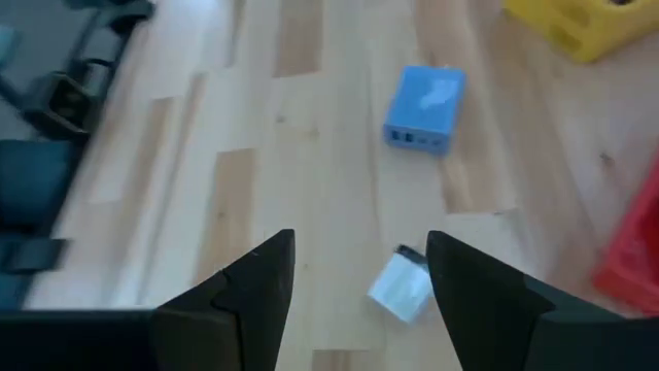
How wide does the block at (424, 108) measure?
approx. 0.044 metres
Tell me the distance from the viewpoint to the block at (424, 108).
approx. 0.224 metres
whats closer to the camera the yellow basket at (587, 26) or the red basket at (625, 278)
the red basket
